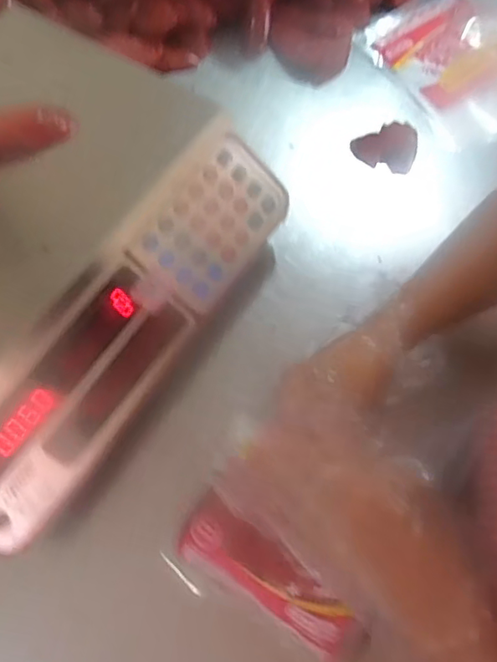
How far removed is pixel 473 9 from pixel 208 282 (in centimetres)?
48.1

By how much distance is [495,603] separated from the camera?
320mm

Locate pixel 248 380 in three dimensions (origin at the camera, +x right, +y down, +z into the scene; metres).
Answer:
(0.000, 0.040, 0.475)

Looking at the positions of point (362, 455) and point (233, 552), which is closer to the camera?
point (362, 455)

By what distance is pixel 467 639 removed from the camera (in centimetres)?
32.7

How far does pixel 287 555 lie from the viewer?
0.387 m

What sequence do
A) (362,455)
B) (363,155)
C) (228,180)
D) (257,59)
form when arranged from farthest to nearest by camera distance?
(257,59)
(363,155)
(228,180)
(362,455)

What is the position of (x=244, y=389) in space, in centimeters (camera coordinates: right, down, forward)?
(-0.4, 4.7, 47.5)

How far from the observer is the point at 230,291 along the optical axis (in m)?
0.461

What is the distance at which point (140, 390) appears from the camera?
1.438 feet

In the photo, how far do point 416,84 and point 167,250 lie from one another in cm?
35.6

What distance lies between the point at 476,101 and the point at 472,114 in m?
0.017

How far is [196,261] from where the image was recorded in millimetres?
442

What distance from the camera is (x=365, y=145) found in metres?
0.543

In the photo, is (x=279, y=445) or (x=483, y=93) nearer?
(x=279, y=445)

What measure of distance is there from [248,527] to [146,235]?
22.5cm

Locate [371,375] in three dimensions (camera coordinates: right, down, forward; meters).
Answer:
(0.080, 0.028, 0.377)

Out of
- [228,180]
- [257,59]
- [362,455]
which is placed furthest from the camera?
[257,59]

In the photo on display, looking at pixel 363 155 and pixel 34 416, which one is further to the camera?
pixel 363 155

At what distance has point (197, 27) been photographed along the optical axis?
59.0 centimetres

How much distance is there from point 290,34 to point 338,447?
0.467 meters

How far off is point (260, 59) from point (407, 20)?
0.586ft

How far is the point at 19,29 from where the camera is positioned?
0.472m
